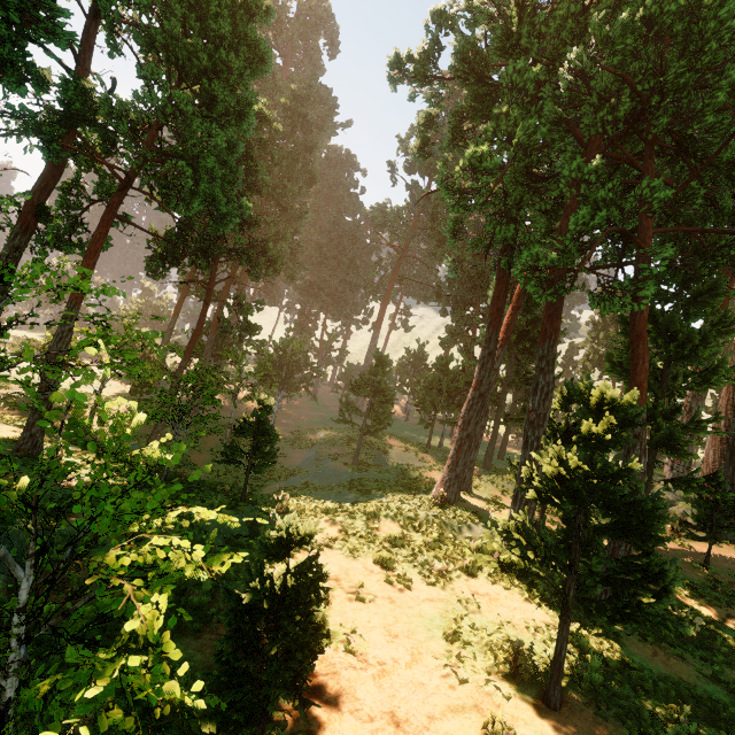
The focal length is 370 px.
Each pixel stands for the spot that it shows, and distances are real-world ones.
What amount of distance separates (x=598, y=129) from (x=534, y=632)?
1334 cm

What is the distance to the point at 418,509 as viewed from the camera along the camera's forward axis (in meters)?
14.3

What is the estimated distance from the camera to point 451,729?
6.27m

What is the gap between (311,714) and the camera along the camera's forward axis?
6.16 m

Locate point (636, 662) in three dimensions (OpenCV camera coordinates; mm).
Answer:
(6315, 6907, 8617)

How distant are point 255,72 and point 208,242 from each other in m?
8.93

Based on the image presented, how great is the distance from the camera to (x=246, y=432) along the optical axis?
1159cm

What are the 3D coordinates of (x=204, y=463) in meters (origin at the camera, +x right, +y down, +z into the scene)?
(-11.27, 6.65, 25.48)

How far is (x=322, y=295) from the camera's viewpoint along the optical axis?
47062 mm

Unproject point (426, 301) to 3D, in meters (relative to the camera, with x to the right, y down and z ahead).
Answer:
(7.06, -7.88, 43.84)

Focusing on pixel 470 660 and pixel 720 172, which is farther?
pixel 720 172

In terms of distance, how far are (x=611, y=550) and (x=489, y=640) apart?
4.69 metres

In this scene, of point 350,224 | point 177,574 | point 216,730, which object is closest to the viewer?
point 177,574

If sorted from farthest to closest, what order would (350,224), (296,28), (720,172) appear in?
(350,224), (296,28), (720,172)

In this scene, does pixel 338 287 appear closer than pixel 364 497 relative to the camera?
No

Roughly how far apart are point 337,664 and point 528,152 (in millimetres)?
15121

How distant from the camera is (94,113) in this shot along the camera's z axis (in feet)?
51.1

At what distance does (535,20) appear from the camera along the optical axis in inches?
464

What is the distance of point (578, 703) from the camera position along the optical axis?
7105 millimetres

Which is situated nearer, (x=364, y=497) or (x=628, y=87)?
(x=628, y=87)

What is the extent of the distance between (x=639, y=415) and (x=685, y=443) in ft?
35.4

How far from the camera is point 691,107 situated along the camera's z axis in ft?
38.0

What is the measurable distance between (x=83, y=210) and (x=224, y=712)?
63.5ft
